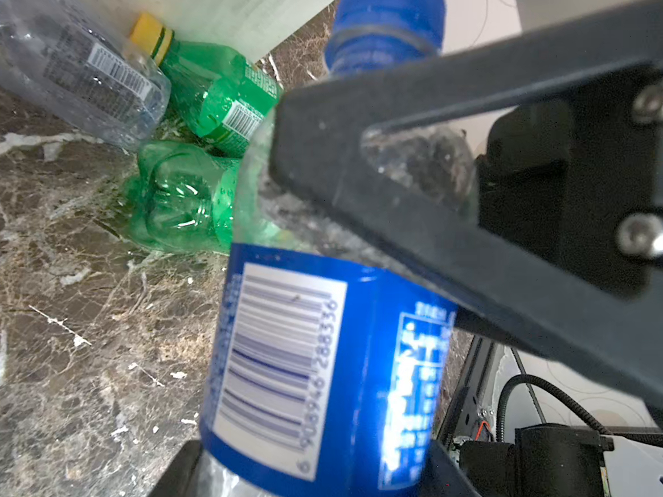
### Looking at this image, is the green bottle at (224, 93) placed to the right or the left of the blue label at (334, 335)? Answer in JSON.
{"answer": "left"}

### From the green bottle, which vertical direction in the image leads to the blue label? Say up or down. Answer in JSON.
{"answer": "down"}

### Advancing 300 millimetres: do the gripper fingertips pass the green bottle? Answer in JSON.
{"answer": true}

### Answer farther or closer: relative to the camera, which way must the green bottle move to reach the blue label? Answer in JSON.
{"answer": "closer"}

